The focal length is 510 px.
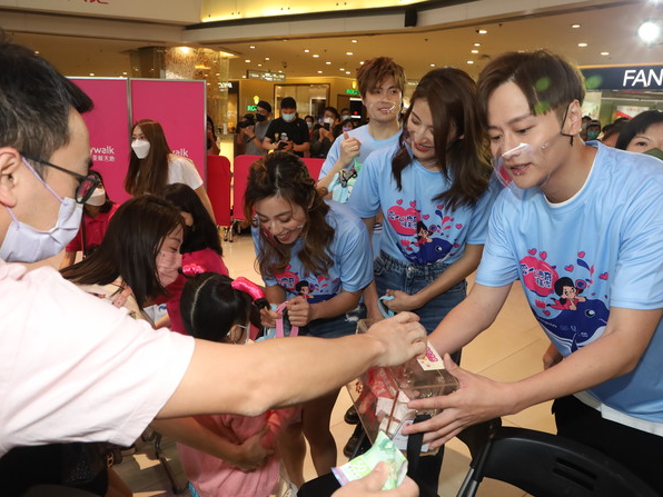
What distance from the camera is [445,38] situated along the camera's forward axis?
32.8 ft

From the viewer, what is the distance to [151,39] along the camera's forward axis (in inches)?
476

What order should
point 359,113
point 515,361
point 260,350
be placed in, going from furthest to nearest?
1. point 359,113
2. point 515,361
3. point 260,350

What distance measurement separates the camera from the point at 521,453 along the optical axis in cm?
131

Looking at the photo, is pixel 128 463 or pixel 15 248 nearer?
pixel 15 248

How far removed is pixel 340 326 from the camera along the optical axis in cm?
210

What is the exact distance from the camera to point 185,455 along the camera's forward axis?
5.59 feet

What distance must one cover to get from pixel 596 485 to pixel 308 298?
1209 millimetres

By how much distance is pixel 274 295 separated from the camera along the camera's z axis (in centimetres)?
218

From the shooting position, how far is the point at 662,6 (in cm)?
514

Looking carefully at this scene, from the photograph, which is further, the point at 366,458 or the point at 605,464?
the point at 605,464

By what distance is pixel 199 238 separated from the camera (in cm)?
281

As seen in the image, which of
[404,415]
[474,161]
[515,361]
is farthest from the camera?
[515,361]

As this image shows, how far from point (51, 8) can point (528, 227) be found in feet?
39.3

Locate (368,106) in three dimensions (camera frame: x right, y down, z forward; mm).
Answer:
(202, -773, 2784)

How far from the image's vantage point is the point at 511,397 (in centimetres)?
116

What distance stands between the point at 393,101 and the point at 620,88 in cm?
850

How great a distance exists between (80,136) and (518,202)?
110 cm

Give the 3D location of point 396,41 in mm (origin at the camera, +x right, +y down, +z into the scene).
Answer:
(1361, -4328, 10728)

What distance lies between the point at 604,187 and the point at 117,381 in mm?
1129

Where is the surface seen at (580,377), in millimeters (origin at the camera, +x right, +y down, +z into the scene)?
(563, 292, 1160)

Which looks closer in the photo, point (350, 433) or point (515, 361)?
point (350, 433)

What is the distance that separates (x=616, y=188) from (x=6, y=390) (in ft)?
4.18
